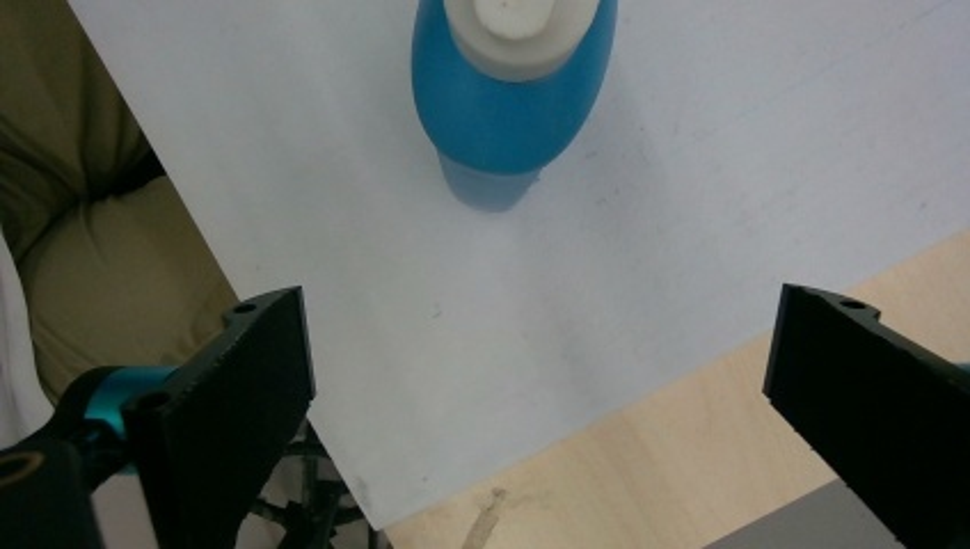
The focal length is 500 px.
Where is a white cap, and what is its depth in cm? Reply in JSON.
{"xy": [497, 40], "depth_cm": 10.1}
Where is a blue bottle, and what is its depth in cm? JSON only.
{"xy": [504, 97], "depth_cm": 12.1}
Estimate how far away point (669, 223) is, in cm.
29.5
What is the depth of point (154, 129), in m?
0.29
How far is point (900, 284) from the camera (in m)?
0.30
